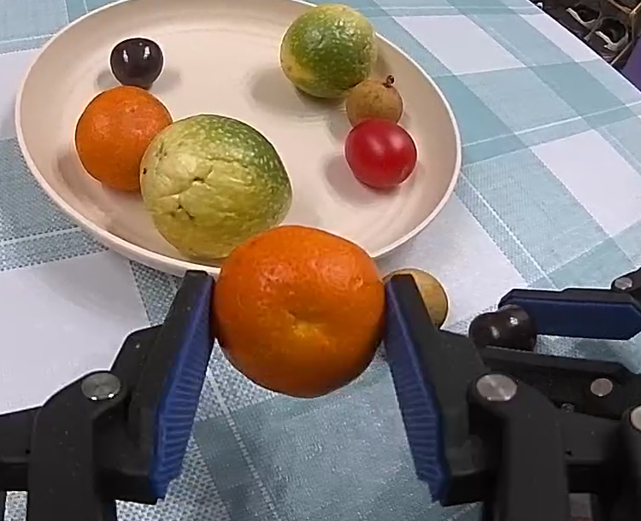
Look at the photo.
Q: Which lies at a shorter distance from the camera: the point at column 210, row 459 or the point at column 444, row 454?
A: The point at column 444, row 454 is nearer the lens.
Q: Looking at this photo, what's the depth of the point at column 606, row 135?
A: It's about 36.2 centimetres away.
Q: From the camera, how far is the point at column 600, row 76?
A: About 43.0 centimetres.
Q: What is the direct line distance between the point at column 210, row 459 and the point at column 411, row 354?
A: About 10.7 centimetres apart.
